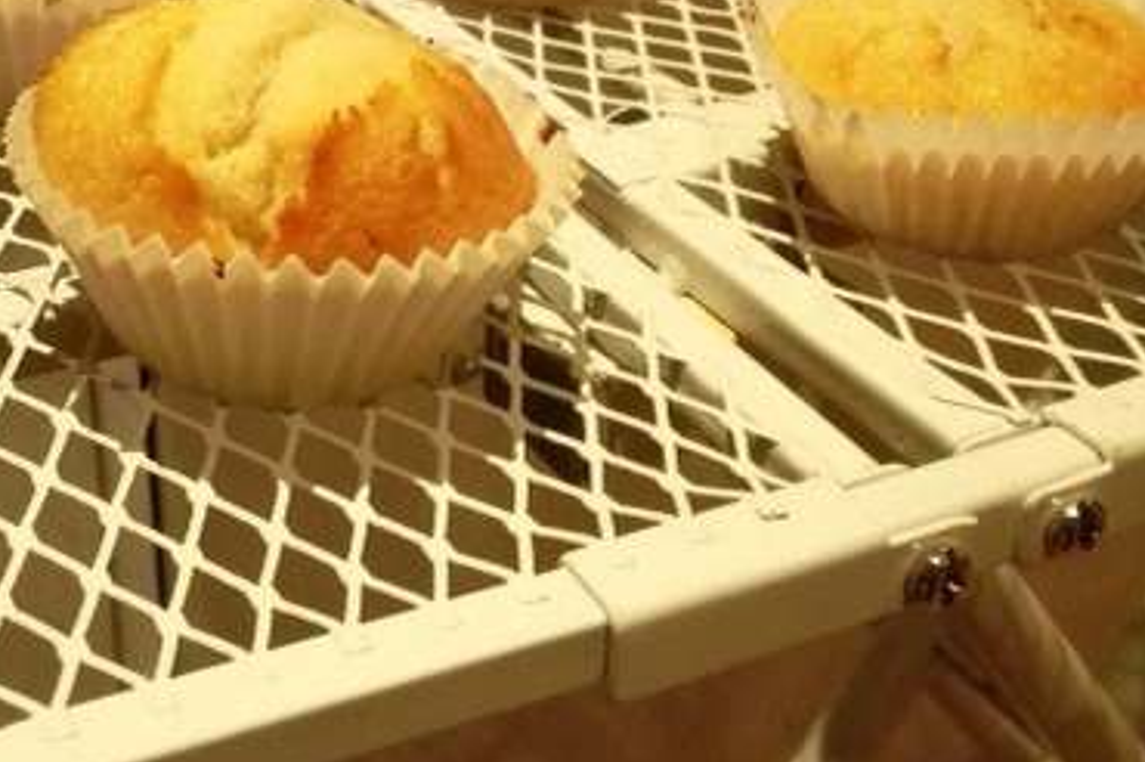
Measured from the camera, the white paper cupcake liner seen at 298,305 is 35.1 cm away.
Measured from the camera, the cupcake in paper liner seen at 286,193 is 36.0 cm away.
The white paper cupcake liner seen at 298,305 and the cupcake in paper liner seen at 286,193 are 1.7 cm apart.
